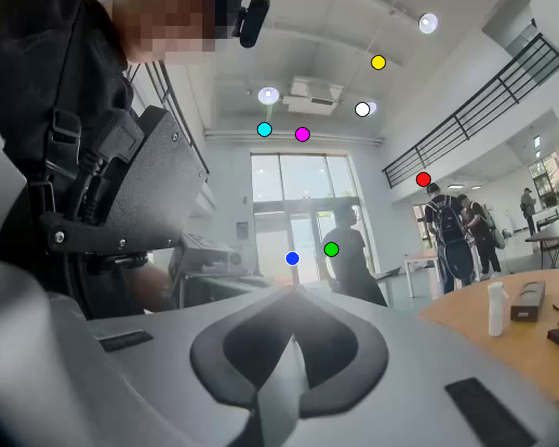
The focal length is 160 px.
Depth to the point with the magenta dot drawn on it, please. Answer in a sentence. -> The depth is 19.2 feet.
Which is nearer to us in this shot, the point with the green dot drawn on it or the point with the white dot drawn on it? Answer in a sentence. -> The closer one is the point with the green dot drawn on it.
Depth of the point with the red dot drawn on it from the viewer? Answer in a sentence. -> The point with the red dot drawn on it sits about 15.2 feet away.
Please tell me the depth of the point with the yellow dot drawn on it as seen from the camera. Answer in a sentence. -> The point with the yellow dot drawn on it sits about 11.9 feet away.
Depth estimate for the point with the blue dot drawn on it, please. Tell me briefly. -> 19.0 feet from the camera.
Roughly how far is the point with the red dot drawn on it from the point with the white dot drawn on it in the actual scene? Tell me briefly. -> 11.8 feet or so.
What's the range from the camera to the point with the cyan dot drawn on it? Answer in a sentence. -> The depth is 19.3 feet.
